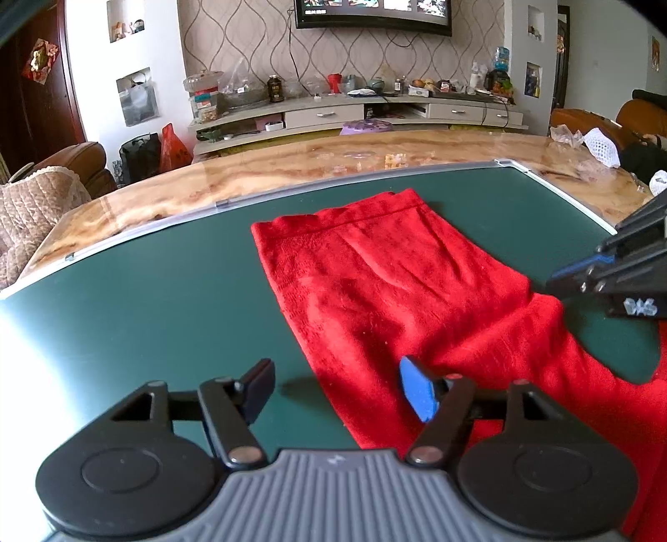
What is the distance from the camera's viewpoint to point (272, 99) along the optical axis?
1.576 meters

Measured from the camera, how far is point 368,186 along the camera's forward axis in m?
0.340

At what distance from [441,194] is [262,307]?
0.232 m

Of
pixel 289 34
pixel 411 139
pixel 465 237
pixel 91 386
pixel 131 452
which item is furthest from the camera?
pixel 289 34

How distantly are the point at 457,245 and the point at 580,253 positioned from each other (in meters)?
0.144

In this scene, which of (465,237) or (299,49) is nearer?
(465,237)

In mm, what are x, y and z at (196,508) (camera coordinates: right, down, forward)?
(-26, 39, 42)

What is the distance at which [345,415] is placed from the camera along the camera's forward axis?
135 millimetres

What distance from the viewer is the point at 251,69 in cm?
151.1

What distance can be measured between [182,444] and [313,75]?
83.62 inches

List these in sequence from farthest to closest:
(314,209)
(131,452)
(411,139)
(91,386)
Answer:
(411,139) > (314,209) > (91,386) > (131,452)

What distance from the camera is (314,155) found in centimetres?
47.1

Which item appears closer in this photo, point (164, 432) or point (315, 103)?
point (164, 432)

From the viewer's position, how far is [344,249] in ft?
0.776

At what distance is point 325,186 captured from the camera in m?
0.348

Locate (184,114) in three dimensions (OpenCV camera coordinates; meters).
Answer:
(-0.937, -1.072, 1.506)

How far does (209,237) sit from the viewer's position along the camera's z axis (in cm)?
27.9

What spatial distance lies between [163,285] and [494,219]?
1.032 feet

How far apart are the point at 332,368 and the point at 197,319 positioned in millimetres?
106

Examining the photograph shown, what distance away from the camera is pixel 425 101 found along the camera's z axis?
1.625m

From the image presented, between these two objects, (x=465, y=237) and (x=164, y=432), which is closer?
(x=164, y=432)

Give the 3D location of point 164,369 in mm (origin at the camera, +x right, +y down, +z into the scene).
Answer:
(-109, 50, 169)
